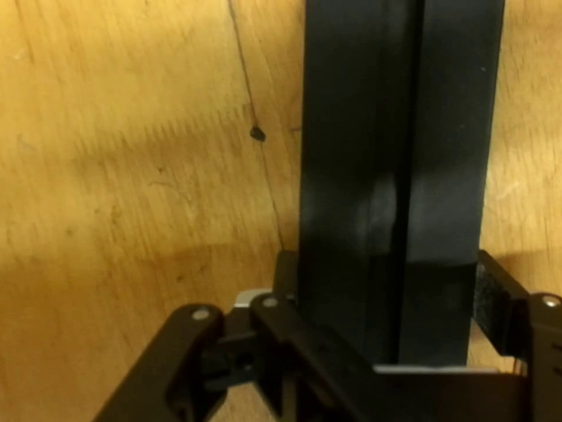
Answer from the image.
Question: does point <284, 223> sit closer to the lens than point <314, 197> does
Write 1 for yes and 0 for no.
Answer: 0

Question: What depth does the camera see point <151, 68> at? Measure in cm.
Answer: 16.3

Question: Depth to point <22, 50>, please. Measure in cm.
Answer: 16.7

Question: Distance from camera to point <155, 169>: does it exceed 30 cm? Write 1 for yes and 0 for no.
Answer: 0

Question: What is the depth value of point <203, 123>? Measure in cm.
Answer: 16.5

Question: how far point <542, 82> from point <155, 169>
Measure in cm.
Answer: 14.7

